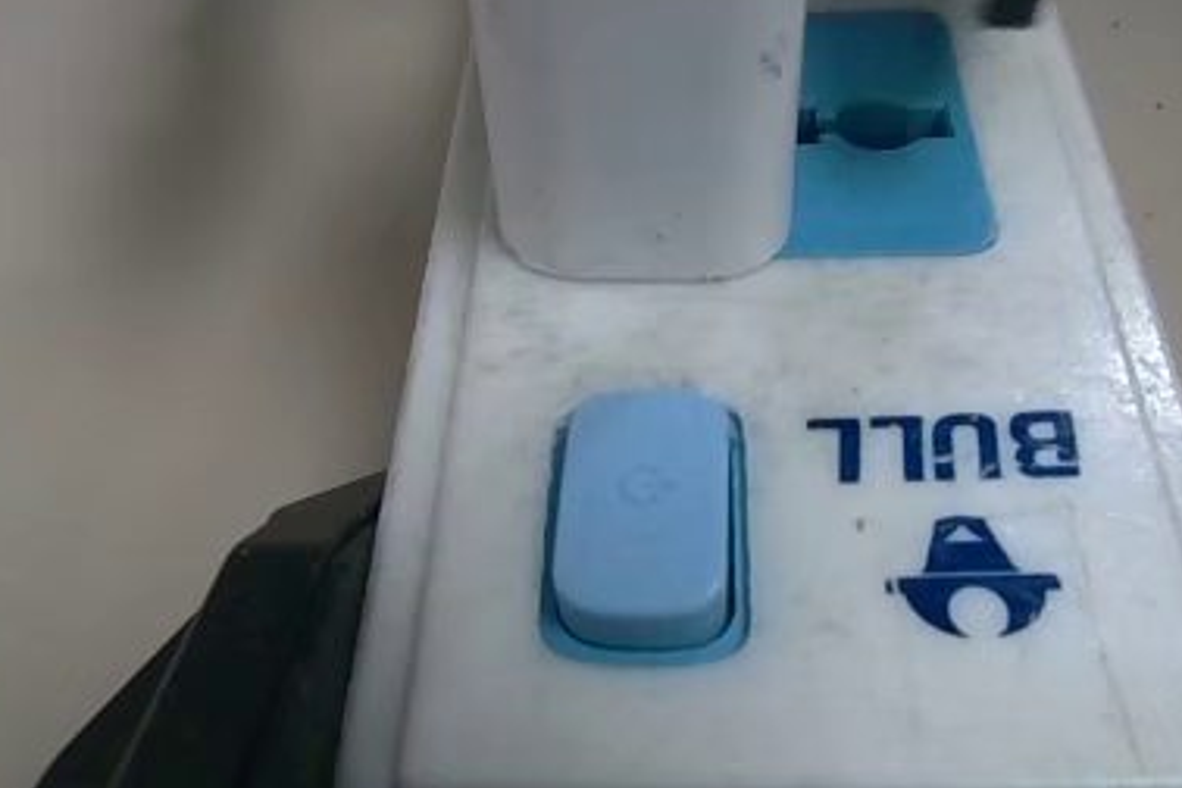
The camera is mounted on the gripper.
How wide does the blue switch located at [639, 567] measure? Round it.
around 1 cm
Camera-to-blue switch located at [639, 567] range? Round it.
around 8 cm
